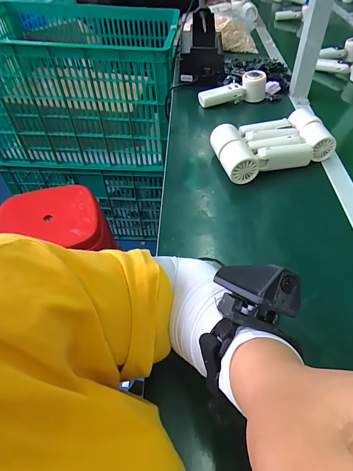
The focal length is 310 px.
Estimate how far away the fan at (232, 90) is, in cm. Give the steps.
Opposite edges: (199, 93), (265, 85)
Physical size ~ 16.0 cm
Apparent size = sqrt((265 - 199)**2 + (93 - 85)**2) = 66 px
Distance from the camera = focal length * physical size / apparent size = 310 * 16.0 / 66 = 75.2 cm
